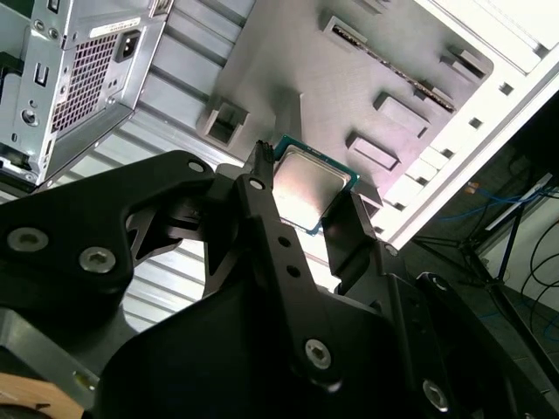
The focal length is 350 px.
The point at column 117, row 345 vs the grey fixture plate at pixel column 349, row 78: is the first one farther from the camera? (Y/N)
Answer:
N
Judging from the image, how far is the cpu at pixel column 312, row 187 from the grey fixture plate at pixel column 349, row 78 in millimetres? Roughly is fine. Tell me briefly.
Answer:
Straight line: 213 mm.
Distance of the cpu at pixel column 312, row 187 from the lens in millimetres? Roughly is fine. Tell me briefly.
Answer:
The cpu at pixel column 312, row 187 sits about 155 mm away.
